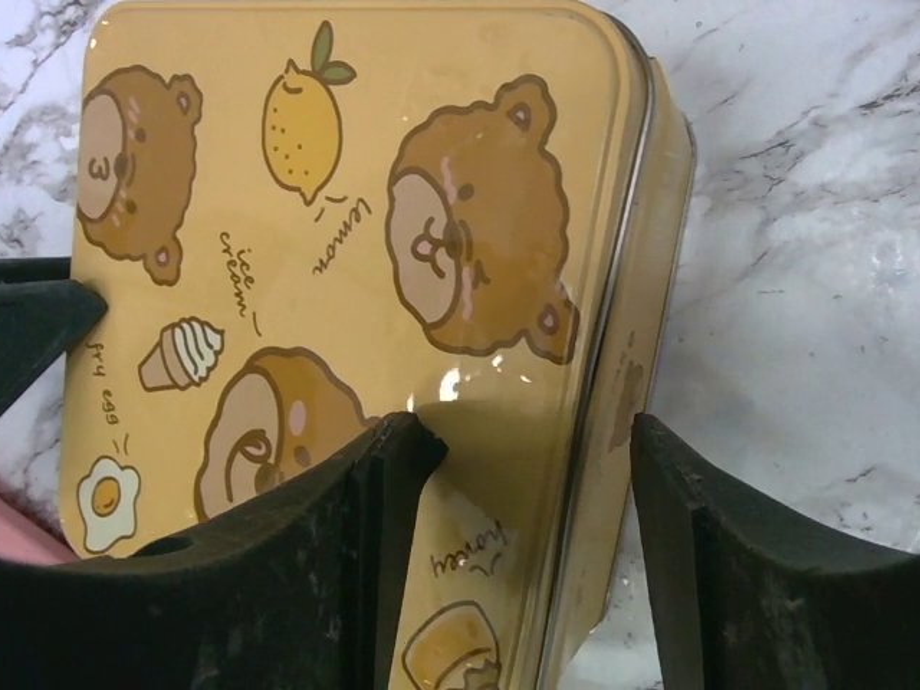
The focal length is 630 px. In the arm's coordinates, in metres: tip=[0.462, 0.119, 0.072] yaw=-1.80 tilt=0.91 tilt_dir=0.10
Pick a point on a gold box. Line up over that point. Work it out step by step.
Gold box: pixel (384, 176)
Where the gripper would land: (525, 427)
Error right in the picture ≈ -0.032 m
Error up in the picture ≈ 0.060 m
Picture right, in the arm's axes = (cos(yaw), sin(yaw)) = (cos(-1.80), sin(-1.80)) = (-0.227, -0.974)
Picture up, in the arm's axes = (-sin(yaw), cos(yaw)) = (0.974, -0.227)
Move = error right · picture right + error up · picture up = -0.032 · (-0.227, -0.974) + 0.060 · (0.974, -0.227) = (0.066, 0.018) m
Target = tip + move = (0.462, 0.119) + (0.066, 0.018) = (0.528, 0.137) m
Length of the move = √(0.066² + 0.018²) = 0.068 m
Lined up to begin with (within 0.02 m)? 0.068 ≥ 0.02, so no
